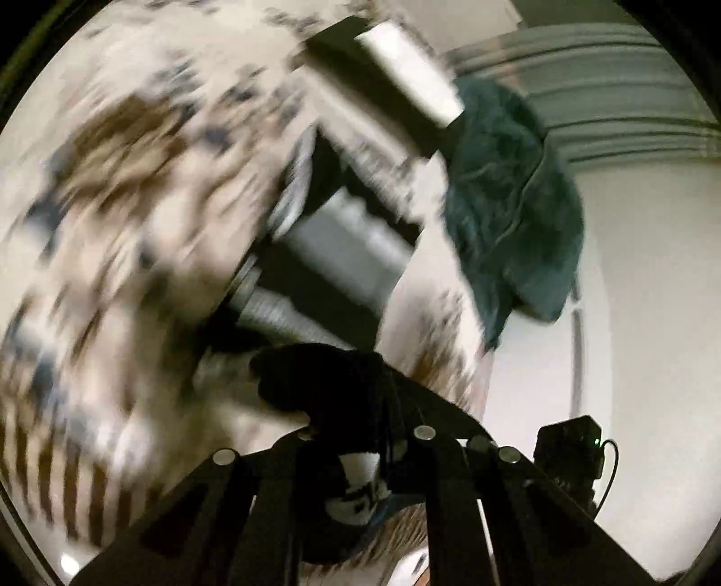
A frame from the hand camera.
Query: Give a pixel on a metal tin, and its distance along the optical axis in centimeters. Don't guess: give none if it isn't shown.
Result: none
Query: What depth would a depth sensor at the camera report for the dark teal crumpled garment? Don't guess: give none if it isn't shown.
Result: 80.7 centimetres
